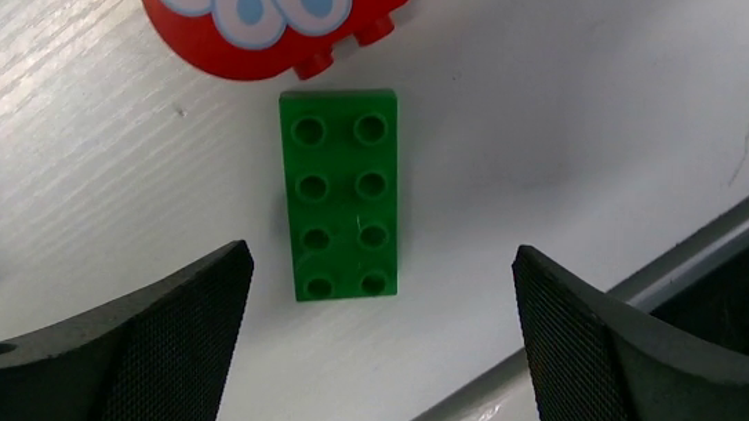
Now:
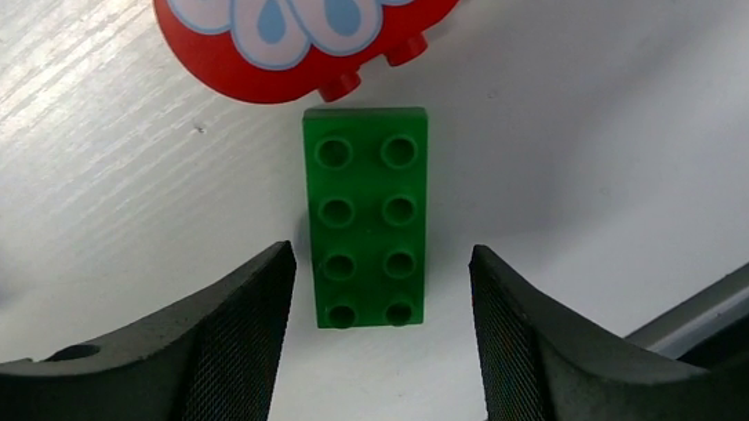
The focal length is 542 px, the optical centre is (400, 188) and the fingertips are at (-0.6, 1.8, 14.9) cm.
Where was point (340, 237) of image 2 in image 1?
[316, 212]
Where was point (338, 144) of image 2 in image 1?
[313, 122]
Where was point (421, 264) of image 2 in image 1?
[393, 236]
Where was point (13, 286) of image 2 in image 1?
out of view
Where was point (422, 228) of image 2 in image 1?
[394, 202]
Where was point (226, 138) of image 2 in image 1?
[206, 121]
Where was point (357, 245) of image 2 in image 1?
[333, 219]
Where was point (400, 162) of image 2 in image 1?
[372, 139]
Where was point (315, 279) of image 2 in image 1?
[293, 254]
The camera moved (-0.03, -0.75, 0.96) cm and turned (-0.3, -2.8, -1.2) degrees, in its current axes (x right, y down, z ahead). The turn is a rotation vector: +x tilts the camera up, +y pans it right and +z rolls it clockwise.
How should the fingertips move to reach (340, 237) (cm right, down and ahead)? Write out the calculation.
Same point in image 1: (316, 212)
Lens distortion: small
Without the rotation = (316, 212) rotated by (0.3, 2.8, 1.2) degrees = (343, 208)
Disparity in y = 208 - 237 = -29 px
Pixels from centre = 208 - 188 = 20 px
Depth = (focal length × move down - pixels from centre × move ahead) / disparity = (542 × (-0.75) - 20 × 0.96) / (-29) = (-406.5 - 19.2) / (-29) = -425.7 / (-29) = 14.7 cm
Right of the camera = (x - centre x) × depth / focal length = (340 - 400) × 14.7 / 542 = -1.6 cm
Down from the camera = (y - centre y) × depth / focal length = (237 - 188) × 14.7 / 542 = 1.3 cm
Offset = (right, down, depth) - fingertips = (-1.6, 1.3, 14.7) - (-0.6, 1.8, 14.9) = (-1.0, -0.5, -0.2) cm
Between the fingers? yes
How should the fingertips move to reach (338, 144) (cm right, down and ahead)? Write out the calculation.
Same point in image 1: (313, 122)
Lens distortion: small
Without the rotation = (313, 122) rotated by (0.3, 2.8, 1.2) degrees = (341, 118)
Disparity in y = 118 - 144 = -26 px
Pixels from centre = 118 - 188 = -70 px
Depth = (focal length × move down - pixels from centre × move ahead) / disparity = (542 × (-0.75) - (-70) × 0.96) / (-26) = (-406.5 - (-67.2)) / (-26) = -339.3 / (-26) = 13.1 cm
Right of the camera = (x - centre x) × depth / focal length = (338 - 400) × 13.1 / 542 = -1.5 cm
Down from the camera = (y - centre y) × depth / focal length = (144 - 188) × 13.1 / 542 = -1.1 cm
Offset = (right, down, depth) - fingertips = (-1.5, -1.1, 13.1) - (-0.6, 1.8, 14.9) = (-0.9, -2.9, -1.8) cm
Between the fingers? no
